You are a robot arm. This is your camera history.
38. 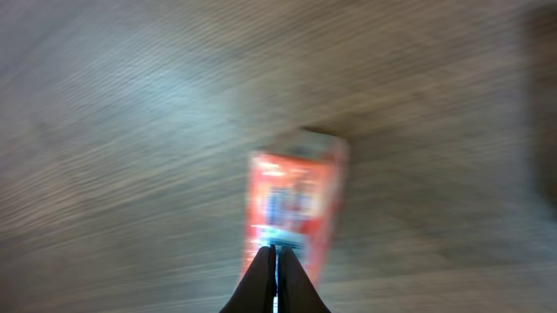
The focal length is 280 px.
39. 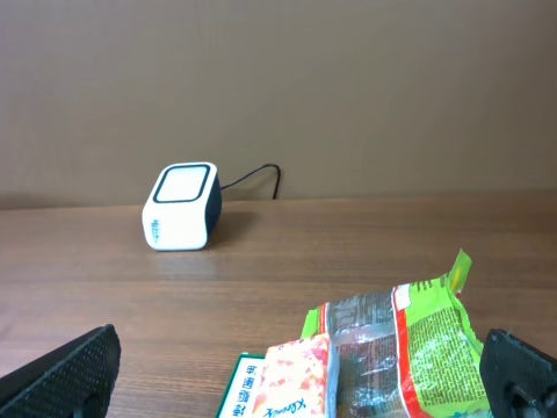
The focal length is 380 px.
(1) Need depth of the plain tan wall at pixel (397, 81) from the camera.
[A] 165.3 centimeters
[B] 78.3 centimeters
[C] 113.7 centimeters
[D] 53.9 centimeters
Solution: D
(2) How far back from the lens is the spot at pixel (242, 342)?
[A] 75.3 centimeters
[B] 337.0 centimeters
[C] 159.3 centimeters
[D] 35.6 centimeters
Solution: D
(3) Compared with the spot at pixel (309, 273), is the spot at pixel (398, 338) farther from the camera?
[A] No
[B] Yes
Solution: A
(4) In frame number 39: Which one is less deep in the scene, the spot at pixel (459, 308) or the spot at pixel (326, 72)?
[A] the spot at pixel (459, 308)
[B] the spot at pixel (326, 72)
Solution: A
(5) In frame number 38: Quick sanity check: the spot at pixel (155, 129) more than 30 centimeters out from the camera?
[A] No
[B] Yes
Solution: A
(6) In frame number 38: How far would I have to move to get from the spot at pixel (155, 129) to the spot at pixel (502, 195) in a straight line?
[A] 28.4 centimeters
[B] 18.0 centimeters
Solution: B
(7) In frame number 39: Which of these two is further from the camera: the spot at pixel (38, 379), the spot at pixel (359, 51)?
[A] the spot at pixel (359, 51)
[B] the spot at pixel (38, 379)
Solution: A
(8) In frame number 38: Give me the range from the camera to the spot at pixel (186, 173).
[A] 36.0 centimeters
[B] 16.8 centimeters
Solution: B
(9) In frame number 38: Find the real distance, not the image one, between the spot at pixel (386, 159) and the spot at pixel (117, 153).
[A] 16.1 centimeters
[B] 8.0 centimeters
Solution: A
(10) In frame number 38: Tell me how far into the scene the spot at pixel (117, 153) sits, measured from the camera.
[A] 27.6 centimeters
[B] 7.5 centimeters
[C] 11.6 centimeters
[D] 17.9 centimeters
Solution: D
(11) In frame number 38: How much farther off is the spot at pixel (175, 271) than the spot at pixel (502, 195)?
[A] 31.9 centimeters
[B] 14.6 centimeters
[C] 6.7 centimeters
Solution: C
